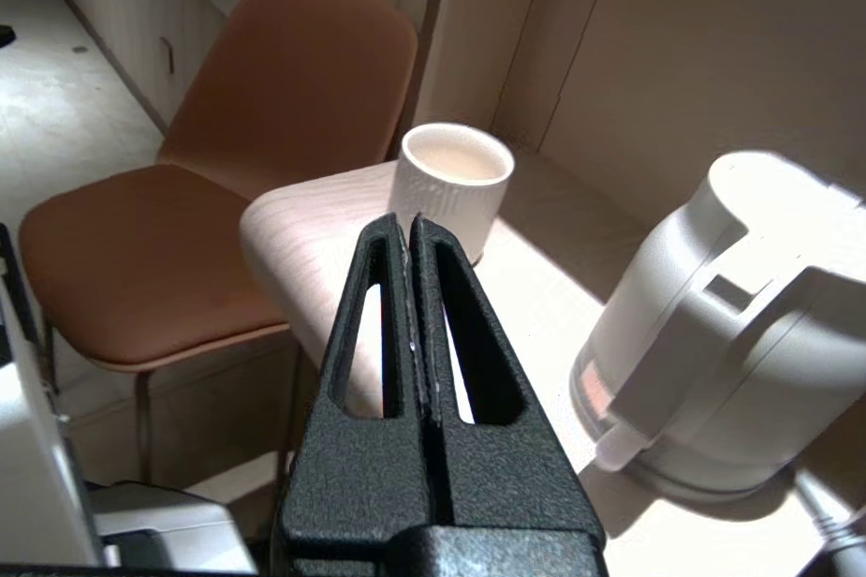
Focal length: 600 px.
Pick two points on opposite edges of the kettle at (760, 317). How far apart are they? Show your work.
Real span ≈ 21.6 cm
Edges: (652, 485), (842, 190)
Span in the image = √((842 - 652)² + (485 - 190)²) = 351 px
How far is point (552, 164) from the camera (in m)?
0.74
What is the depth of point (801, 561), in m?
0.38
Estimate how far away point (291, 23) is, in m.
0.98
